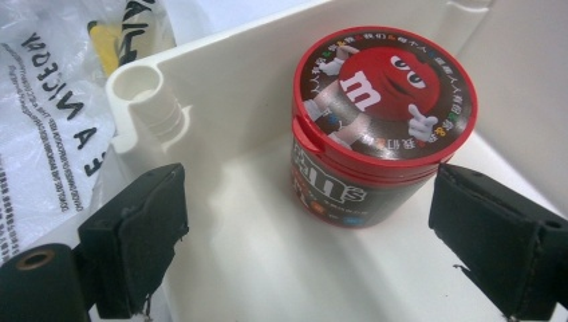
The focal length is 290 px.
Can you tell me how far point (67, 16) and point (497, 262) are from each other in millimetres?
303

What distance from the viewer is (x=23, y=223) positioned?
0.154 m

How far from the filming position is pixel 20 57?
20.5cm

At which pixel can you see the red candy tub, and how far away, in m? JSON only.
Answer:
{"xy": [382, 126], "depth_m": 0.093}

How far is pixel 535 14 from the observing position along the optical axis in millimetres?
138

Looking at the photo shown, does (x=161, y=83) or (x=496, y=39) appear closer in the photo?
(x=161, y=83)

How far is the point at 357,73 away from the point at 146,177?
0.250 ft

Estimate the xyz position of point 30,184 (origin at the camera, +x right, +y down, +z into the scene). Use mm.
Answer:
(-145, 14, 165)

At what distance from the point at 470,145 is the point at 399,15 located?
91 millimetres

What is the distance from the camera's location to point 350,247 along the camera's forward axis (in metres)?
0.149

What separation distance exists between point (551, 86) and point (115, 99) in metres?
0.194

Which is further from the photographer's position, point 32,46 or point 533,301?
point 32,46

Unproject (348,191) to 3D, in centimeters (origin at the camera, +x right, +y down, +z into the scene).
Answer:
(2.5, 1.1, 10.9)

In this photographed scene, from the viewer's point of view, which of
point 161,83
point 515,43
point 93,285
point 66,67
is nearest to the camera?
point 93,285

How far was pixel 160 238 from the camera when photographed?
2.96 inches

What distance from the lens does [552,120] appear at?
0.485 ft

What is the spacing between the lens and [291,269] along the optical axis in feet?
0.471

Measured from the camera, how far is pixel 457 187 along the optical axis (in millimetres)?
79
